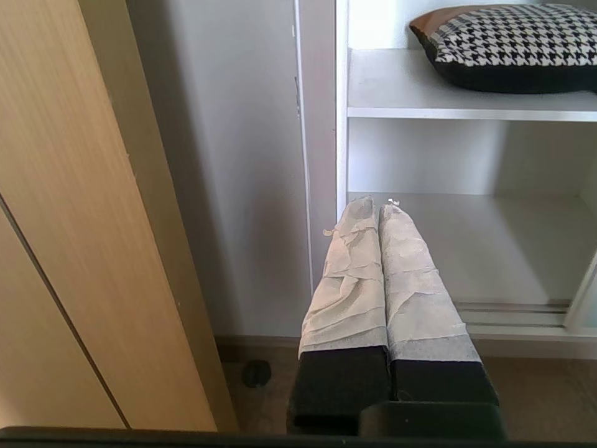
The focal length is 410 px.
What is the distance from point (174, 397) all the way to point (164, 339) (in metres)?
0.12

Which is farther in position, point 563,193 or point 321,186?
point 563,193

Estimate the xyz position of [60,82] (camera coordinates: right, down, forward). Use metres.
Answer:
(-0.156, -0.093, 0.283)

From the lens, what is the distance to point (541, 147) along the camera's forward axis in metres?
1.15

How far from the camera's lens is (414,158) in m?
1.23

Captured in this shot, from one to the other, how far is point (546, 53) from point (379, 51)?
1.573 feet

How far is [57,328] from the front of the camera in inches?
19.08

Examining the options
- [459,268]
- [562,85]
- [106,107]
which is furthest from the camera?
[459,268]

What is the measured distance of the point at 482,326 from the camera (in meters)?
0.84

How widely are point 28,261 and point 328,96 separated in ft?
1.33

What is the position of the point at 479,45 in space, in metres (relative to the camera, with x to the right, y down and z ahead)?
(0.308, -0.305, 0.670)

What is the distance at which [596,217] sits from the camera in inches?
44.23

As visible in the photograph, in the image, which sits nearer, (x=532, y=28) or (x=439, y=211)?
(x=532, y=28)

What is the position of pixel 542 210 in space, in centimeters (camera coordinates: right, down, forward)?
(74.7, -4.4, 118.1)

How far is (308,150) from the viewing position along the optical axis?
623mm

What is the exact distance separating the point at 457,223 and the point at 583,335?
44.6 cm

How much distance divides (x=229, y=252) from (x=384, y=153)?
0.68 metres

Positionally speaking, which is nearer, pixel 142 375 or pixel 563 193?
pixel 142 375

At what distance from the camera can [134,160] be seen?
30.7 centimetres

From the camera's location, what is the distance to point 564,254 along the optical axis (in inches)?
40.13

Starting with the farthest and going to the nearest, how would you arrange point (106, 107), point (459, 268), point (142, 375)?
1. point (459, 268)
2. point (142, 375)
3. point (106, 107)

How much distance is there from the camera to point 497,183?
48.75 inches

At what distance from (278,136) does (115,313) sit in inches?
12.89
